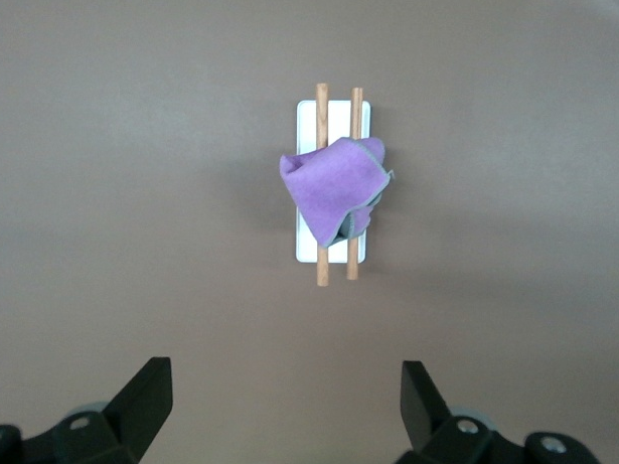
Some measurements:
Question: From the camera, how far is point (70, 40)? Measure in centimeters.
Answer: Point (70, 40) has a depth from the camera of 56.8 cm.

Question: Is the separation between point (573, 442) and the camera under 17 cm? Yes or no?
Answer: Yes.

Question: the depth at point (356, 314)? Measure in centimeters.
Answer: Point (356, 314) lies at roughly 62.5 cm from the camera.

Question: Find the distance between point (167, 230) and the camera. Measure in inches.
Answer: Point (167, 230) has a depth from the camera of 24.0 in.

